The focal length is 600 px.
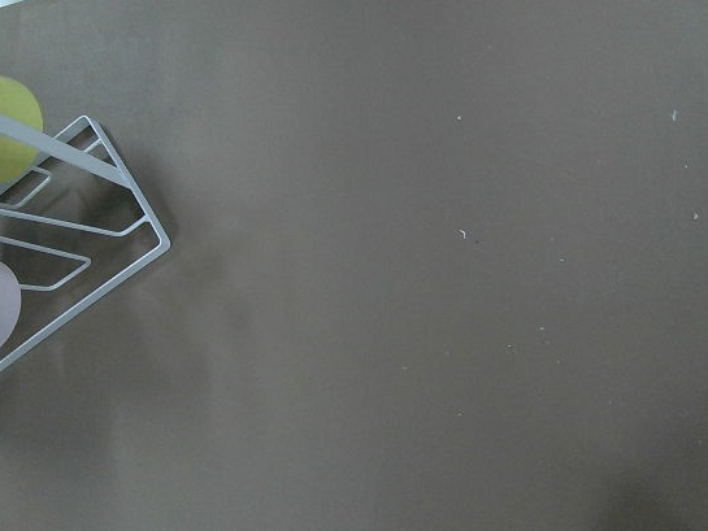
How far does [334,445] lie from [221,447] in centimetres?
8.5

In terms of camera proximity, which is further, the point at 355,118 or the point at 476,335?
the point at 355,118

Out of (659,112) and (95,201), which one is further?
(95,201)

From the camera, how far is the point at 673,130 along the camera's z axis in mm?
411

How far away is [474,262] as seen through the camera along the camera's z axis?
42.7 centimetres

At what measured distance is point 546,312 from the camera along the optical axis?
414mm

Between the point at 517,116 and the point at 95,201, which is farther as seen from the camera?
the point at 95,201

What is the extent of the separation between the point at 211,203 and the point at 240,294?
76mm

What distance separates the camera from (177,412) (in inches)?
18.00

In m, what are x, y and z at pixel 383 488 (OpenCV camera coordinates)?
(0.021, 0.155, 0.422)

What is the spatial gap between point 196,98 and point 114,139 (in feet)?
0.251

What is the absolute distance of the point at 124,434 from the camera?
463mm

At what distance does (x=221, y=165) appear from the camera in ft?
1.550

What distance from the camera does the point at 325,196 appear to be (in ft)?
1.488

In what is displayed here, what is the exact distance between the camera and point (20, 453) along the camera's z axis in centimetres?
47.8

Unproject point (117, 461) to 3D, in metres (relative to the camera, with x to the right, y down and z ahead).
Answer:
(-0.179, 0.149, 0.462)

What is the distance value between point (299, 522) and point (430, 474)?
0.100 m

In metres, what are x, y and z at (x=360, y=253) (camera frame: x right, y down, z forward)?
(0.005, -0.009, 0.444)

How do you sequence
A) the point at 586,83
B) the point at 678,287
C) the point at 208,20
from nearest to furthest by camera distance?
the point at 678,287 < the point at 586,83 < the point at 208,20

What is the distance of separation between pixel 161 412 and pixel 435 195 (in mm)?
262

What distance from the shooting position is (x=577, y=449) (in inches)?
15.79

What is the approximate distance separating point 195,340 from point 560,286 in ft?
0.884

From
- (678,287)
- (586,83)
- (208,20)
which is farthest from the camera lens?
(208,20)
